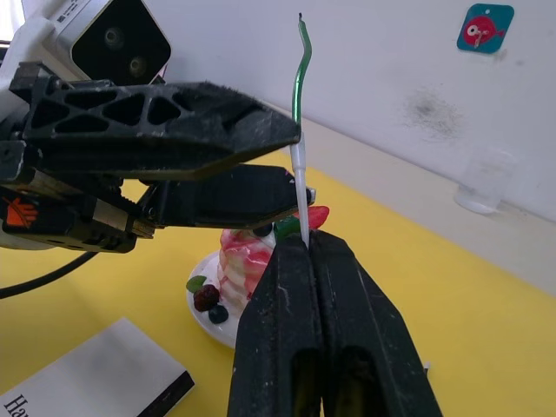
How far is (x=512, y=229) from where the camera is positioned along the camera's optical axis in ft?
1.70

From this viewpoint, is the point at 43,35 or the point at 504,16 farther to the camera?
the point at 504,16

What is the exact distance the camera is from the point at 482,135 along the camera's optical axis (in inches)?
23.49

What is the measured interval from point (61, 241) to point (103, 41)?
8.3cm

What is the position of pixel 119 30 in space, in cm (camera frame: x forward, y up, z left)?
(14.1, 7.4, 6.8)

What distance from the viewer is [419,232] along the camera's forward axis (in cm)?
43.4

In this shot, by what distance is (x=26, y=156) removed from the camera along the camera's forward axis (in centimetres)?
9.3

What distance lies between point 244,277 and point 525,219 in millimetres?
536

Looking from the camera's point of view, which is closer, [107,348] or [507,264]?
[107,348]

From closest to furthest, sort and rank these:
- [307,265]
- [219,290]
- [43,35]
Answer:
[307,265] < [43,35] < [219,290]

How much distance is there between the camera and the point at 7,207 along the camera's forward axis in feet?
0.37

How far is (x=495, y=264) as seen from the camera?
425mm

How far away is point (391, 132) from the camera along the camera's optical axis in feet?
2.34

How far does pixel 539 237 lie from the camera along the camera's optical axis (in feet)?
1.67

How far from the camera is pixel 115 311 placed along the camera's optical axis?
0.25 m

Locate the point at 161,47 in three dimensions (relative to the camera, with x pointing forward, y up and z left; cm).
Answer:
(16.0, 7.6, 5.7)

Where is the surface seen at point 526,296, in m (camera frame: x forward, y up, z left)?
(0.356, -0.096, -0.261)

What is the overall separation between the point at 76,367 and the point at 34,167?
16.6cm

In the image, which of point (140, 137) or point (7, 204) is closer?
point (140, 137)

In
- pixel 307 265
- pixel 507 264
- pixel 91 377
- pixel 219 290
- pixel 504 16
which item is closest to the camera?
pixel 307 265

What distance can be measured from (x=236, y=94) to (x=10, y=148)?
0.219 ft

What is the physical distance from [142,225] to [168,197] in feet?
0.06
